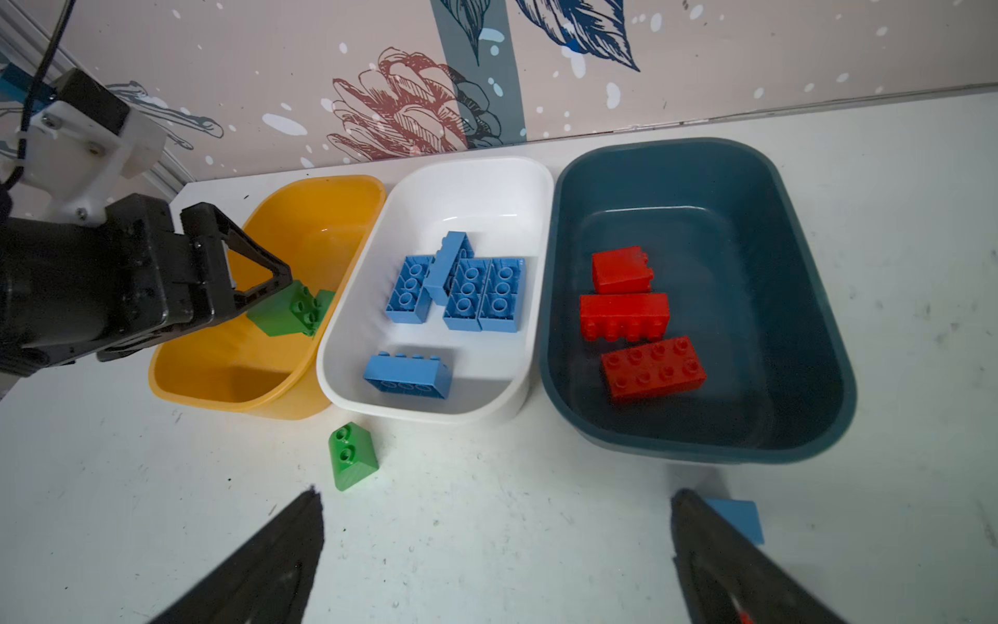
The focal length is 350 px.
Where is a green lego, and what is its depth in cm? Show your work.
Pixel: (351, 447)
Edges: (344, 425), (358, 481)
Size in pixels = sqrt((358 - 344)^2 + (481 - 425)^2) = 58 px
True size ≈ 4.1 cm
Depth = focal length * true size / size in pixels = 350 * 4.1 / 58 = 24.7 cm
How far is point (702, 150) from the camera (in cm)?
29.6
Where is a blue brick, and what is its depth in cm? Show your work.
Pixel: (414, 375)
Edges: (366, 368), (451, 379)
Size in pixels = sqrt((451 - 366)^2 + (379 - 368)^2) = 86 px
True size ≈ 6.9 cm
Depth = focal length * true size / size in pixels = 350 * 6.9 / 86 = 28.1 cm
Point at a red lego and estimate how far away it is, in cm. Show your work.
Pixel: (660, 369)
Edges: (607, 380), (698, 360)
Size in pixels = sqrt((698 - 607)^2 + (380 - 360)^2) = 93 px
True size ≈ 6.3 cm
Depth = focal length * true size / size in pixels = 350 * 6.3 / 93 = 23.7 cm
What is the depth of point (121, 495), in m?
0.311
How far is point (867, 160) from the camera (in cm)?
32.7
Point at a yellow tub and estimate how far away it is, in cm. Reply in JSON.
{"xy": [230, 369], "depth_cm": 35.2}
